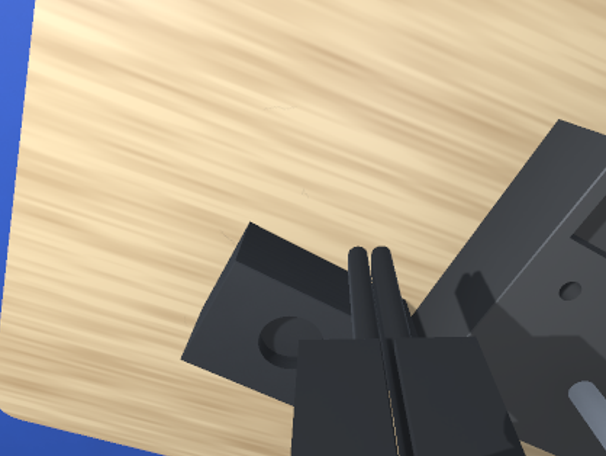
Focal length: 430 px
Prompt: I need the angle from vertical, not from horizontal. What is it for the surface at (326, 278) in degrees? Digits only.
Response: 0

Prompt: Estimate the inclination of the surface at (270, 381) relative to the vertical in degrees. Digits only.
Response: 90

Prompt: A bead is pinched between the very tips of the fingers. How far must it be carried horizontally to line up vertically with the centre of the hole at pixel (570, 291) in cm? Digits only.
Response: 8.8

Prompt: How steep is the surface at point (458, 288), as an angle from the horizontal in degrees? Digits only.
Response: 90

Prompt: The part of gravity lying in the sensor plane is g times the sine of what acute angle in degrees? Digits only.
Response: 24

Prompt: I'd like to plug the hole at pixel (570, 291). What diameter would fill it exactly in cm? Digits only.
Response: 0.9

